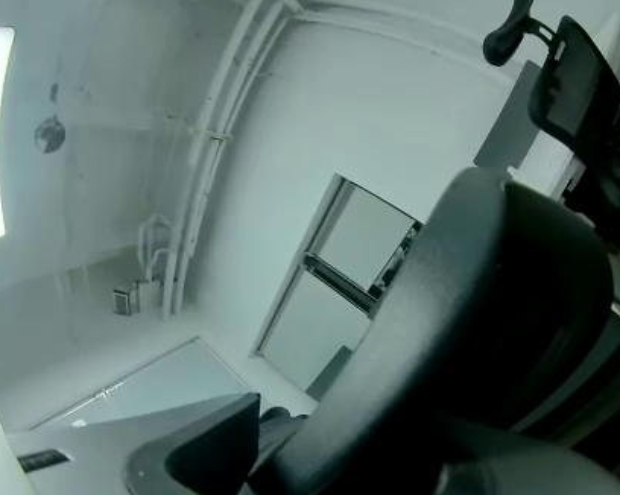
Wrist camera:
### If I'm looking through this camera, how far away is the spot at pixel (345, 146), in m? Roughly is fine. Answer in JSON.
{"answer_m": 1.6}

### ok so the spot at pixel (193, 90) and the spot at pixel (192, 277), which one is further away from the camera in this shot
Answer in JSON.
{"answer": "spot at pixel (192, 277)"}

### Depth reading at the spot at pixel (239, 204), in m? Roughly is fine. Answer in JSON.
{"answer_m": 2.1}

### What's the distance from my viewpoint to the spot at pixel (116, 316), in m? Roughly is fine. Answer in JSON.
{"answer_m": 2.0}

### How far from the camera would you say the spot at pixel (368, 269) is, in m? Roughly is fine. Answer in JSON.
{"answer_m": 1.8}

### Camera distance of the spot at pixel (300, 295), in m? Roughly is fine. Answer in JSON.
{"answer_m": 2.1}

